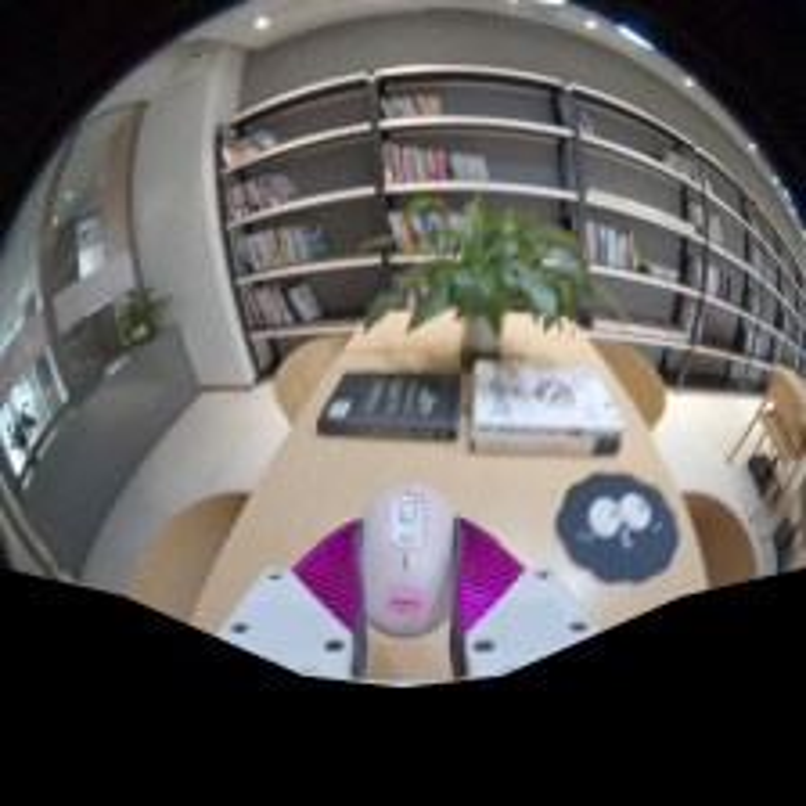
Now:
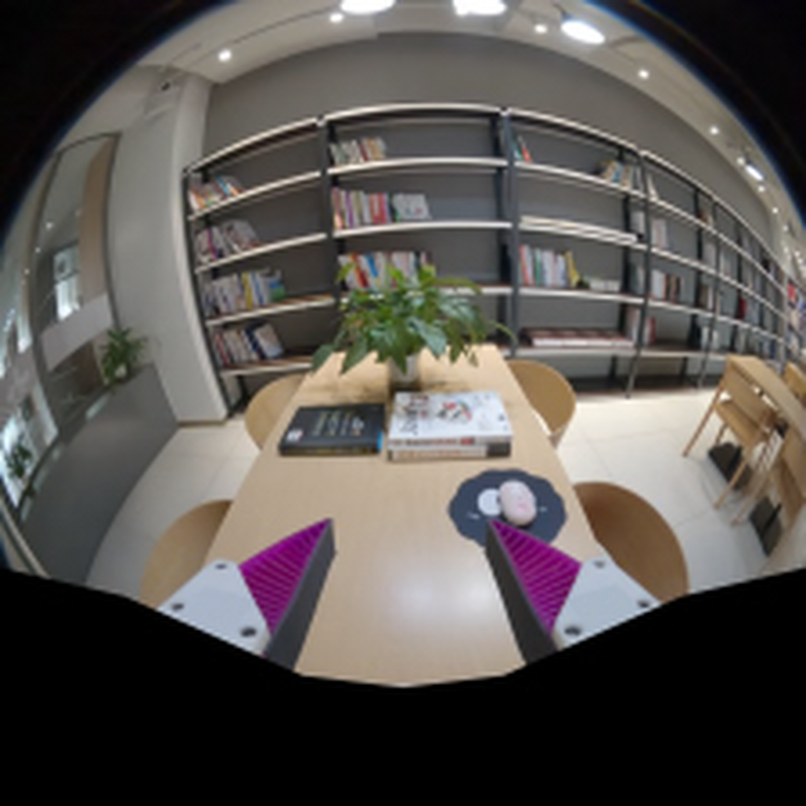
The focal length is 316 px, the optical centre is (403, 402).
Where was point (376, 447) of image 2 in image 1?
[453, 433]
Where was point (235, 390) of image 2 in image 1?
[266, 353]
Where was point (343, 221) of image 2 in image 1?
[395, 176]
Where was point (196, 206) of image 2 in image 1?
[229, 161]
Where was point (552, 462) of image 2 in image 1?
[659, 465]
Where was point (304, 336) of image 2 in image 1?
[343, 299]
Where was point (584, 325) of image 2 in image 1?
[640, 312]
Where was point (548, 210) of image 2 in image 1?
[611, 188]
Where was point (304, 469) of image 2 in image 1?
[352, 456]
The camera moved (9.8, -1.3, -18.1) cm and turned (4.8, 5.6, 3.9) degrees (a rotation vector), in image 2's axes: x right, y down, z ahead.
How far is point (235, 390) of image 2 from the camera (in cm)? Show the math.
Same point in image 1: (266, 353)
Lens distortion: too large to triangulate
Depth ≈ 253.1 cm
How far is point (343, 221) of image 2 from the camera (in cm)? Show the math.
Same point in image 1: (395, 176)
Lens distortion: too large to triangulate
Depth ≈ 171.1 cm
